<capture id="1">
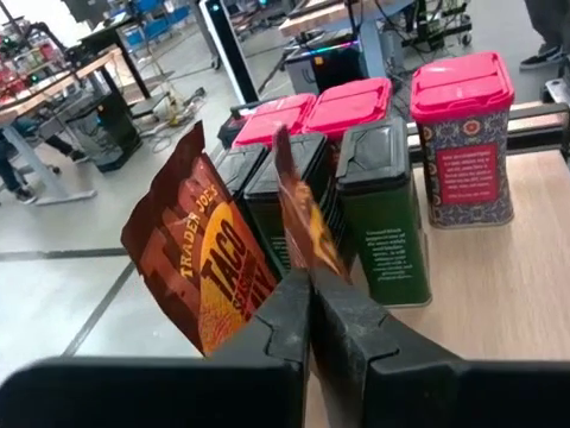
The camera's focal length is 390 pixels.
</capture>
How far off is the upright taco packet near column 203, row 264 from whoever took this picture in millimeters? 143 millimeters
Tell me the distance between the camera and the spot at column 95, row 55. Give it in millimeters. 3327 millimeters
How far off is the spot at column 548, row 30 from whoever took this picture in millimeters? 2078 millimeters
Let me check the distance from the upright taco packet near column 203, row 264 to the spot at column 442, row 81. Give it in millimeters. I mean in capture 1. 163 millimeters
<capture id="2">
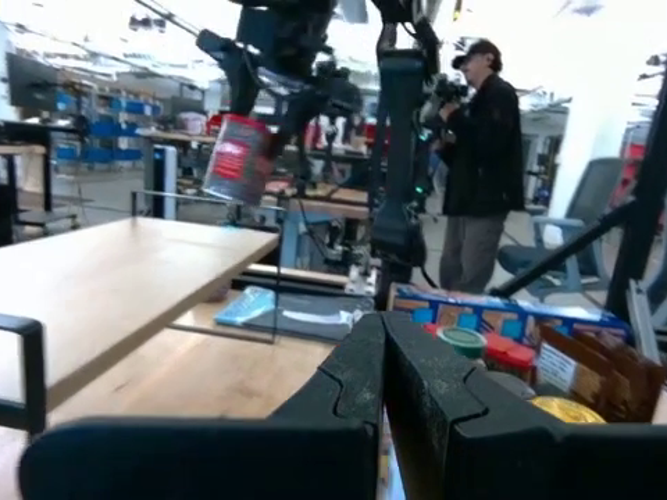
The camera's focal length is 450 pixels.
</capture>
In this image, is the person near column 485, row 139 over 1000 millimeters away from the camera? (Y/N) Y
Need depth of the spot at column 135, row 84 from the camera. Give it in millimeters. 4309 millimeters
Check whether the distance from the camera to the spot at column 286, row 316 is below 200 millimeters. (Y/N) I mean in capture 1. Y
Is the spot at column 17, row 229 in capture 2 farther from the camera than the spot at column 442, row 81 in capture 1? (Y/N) Y
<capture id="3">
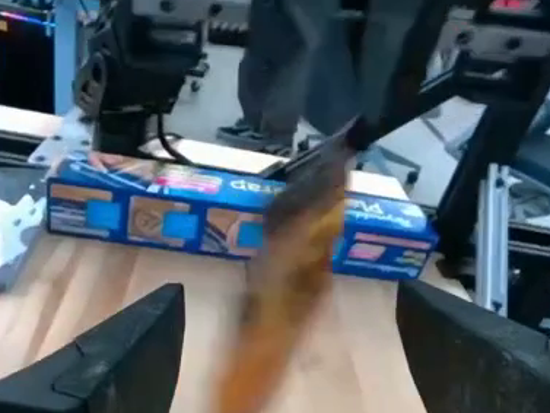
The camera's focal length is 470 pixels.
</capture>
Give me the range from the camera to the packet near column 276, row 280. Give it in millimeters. 130 millimeters
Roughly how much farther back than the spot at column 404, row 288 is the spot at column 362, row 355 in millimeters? 262 millimeters
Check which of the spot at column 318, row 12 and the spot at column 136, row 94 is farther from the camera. the spot at column 136, row 94
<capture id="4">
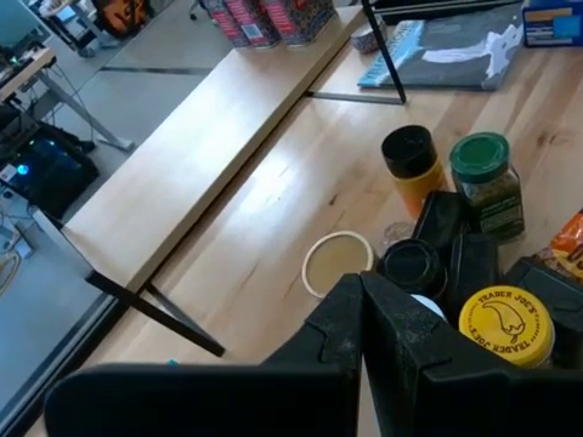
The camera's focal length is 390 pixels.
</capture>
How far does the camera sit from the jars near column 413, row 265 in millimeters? 269 millimeters
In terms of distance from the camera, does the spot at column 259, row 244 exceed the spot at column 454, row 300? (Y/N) Y
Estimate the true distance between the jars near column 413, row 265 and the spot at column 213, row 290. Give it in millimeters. 312 millimeters
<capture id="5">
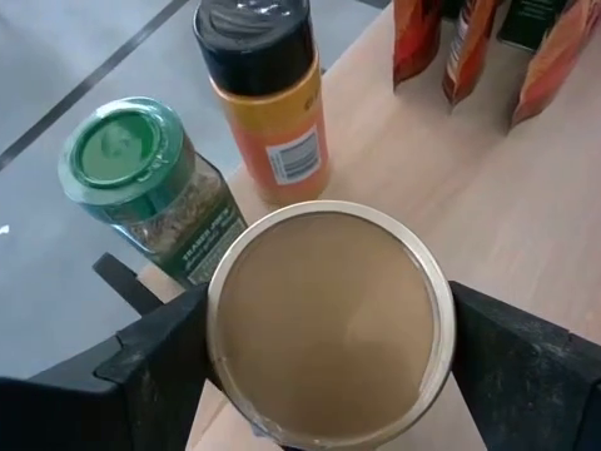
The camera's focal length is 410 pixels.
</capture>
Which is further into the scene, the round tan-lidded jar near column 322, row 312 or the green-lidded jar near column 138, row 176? the green-lidded jar
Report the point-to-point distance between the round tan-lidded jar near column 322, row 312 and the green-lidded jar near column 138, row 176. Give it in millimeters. 73 millimeters
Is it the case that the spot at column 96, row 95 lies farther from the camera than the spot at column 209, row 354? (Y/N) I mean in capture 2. Y
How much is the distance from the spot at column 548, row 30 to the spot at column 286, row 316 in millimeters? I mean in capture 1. 2644 millimeters
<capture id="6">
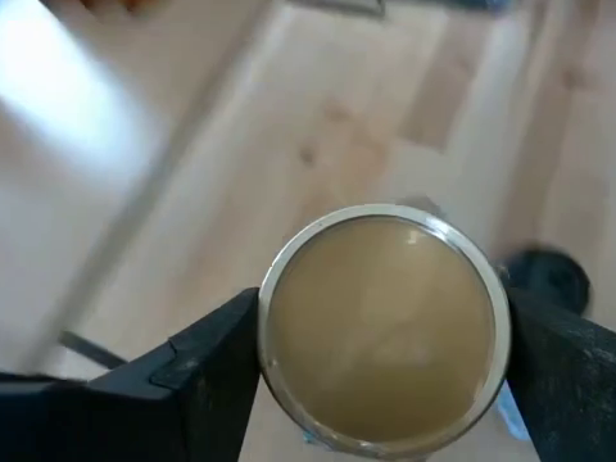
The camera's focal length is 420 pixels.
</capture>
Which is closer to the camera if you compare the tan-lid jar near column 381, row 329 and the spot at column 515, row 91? the tan-lid jar near column 381, row 329
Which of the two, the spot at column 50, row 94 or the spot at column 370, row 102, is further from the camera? the spot at column 370, row 102
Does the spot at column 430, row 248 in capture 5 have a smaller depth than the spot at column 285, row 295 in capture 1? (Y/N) N
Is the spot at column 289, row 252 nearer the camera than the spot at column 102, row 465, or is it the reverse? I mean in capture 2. the spot at column 102, row 465
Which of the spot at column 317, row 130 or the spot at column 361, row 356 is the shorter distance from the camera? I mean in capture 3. the spot at column 317, row 130
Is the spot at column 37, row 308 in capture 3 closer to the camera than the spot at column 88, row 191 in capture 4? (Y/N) Y
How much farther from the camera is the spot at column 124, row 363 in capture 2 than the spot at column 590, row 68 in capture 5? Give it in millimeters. 257 millimeters
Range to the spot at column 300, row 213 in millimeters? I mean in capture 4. 517 millimeters
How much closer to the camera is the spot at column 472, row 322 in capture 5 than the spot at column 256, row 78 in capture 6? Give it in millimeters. 334 millimeters
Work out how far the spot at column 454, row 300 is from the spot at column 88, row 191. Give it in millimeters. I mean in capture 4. 3150 millimeters
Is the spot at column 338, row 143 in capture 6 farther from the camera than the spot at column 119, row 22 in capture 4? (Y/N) N
